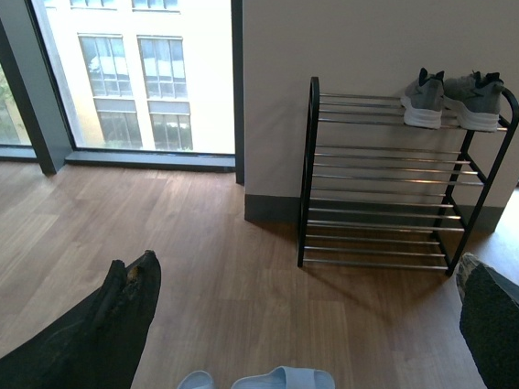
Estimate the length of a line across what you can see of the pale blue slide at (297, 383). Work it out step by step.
Physical size ~ 21.1 cm
Edge pixels: (233, 383), (334, 383)
Size in pixels = 334 - 233 = 101 px
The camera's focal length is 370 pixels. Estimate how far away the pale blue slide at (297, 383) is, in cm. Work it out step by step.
Distance = focal length * physical size / size in pixels = 370 * 21.1 / 101 = 77.3 cm
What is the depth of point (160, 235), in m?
1.179
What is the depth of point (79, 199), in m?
1.371
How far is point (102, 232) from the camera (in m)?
1.201
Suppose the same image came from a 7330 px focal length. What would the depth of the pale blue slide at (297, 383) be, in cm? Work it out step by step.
Distance = focal length * physical size / size in pixels = 7330 * 21.1 / 101 = 1531.3 cm
